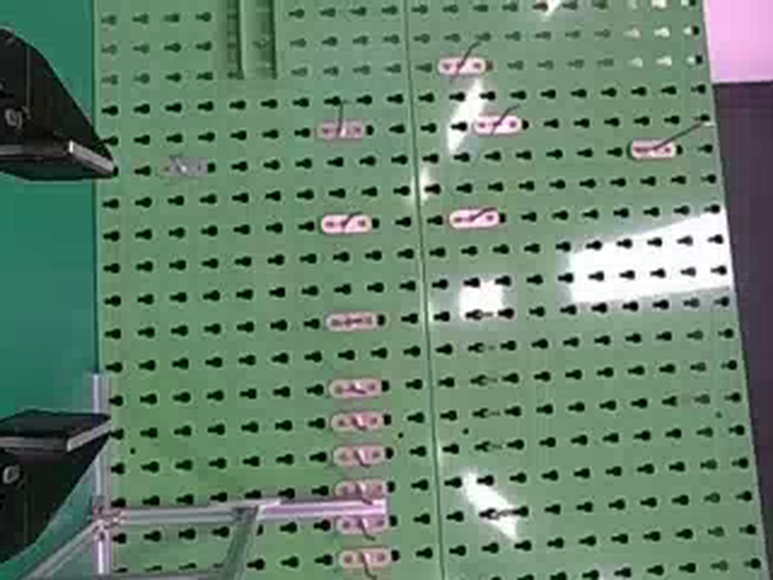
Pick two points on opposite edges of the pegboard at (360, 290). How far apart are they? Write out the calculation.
Actual size: about 98.4 cm
Edges: (100, 290), (730, 290)
Size in pixels = 730 - 100 = 630 px
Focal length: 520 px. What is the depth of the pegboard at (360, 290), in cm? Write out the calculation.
Depth = focal length * actual size / size in pixels = 520 * 98.4 / 630 = 81.2 cm
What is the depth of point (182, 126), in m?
0.808
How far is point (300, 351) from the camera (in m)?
0.789
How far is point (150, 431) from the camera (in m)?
0.783
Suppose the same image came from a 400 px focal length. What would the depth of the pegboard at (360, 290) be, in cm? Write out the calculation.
Depth = focal length * actual size / size in pixels = 400 * 98.4 / 630 = 62.5 cm
